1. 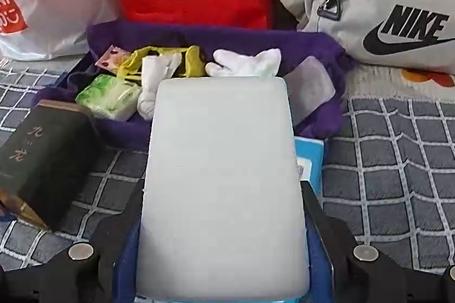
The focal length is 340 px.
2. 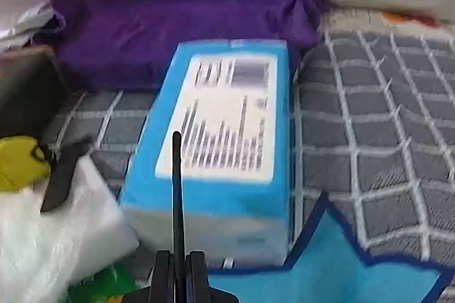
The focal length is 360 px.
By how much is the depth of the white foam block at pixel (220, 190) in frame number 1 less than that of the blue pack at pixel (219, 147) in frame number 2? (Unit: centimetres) 9.6
